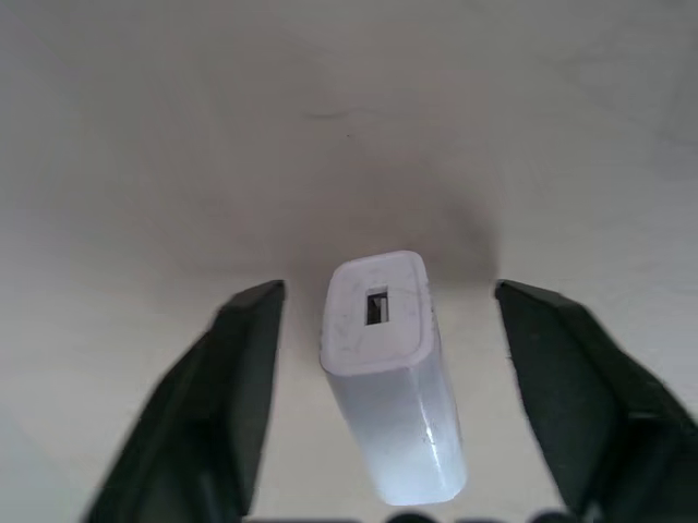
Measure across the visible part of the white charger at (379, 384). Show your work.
Real size ≈ 2.2 cm
Edge pixels: (334, 394), (445, 371)
Apparent size = sqrt((445 - 334)^2 + (394 - 371)^2) = 113 px
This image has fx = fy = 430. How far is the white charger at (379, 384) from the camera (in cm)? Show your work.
Distance = focal length * real size / apparent size = 430 * 2.2 / 113 = 8.4 cm
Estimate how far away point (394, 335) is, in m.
0.084
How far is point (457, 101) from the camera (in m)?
0.081
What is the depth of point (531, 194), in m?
0.091
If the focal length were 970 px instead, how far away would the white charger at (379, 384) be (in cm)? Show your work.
Distance = focal length * real size / apparent size = 970 * 2.2 / 113 = 18.9 cm
